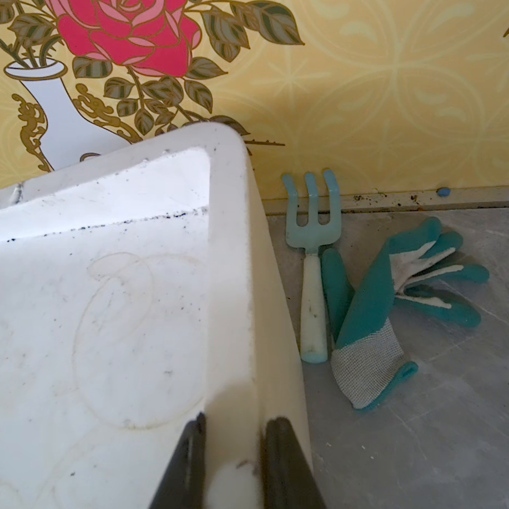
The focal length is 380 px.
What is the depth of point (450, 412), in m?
0.305
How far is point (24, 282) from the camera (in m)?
0.185
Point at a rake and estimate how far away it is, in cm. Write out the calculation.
Position in the image: (314, 284)
Endpoints: (309, 172), (323, 361)
Size in pixels = √((323 − 309)² + (361 − 172)²) = 190 px
True size ≈ 18.9 cm
Depth = focal length × true size / size in pixels = 380 × 18.9 / 190 = 37.8 cm
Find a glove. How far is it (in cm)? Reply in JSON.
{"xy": [370, 319], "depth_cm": 31.9}
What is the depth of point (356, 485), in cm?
29.4
